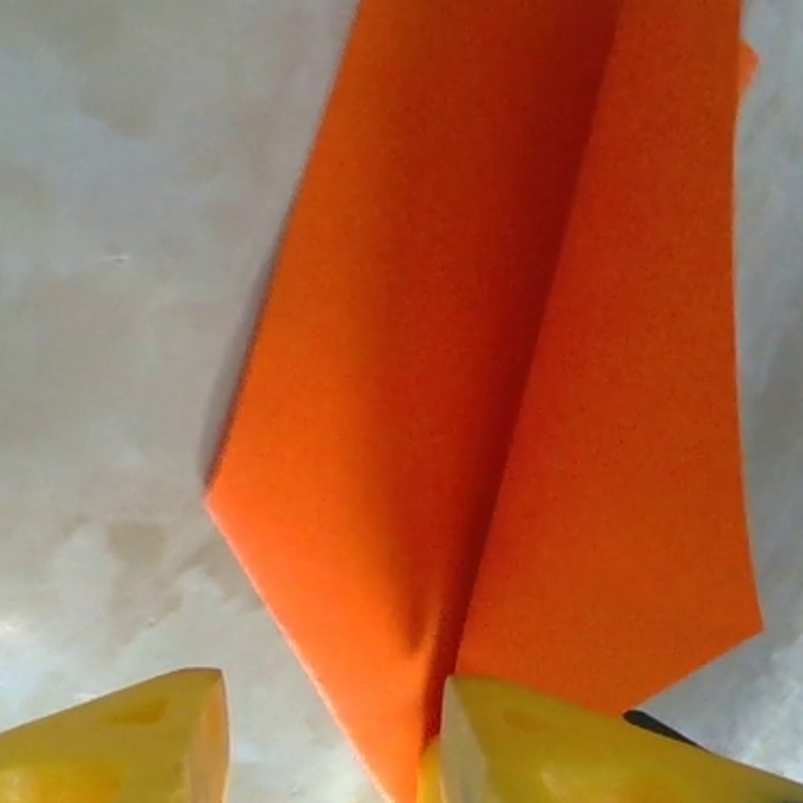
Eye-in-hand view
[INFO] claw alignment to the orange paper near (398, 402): Right by 10 mm, then up by 10 mm
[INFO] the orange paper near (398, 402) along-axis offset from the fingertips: 58 mm
